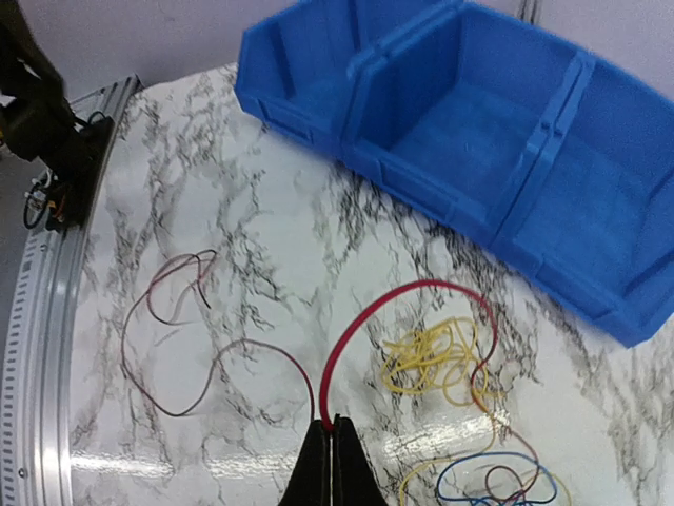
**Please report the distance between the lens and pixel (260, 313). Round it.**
30cm.

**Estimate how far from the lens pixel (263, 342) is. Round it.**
29cm.

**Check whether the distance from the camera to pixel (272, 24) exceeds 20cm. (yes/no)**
Yes.

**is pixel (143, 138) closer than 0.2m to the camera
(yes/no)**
No.

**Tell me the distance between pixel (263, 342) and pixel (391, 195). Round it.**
18cm.

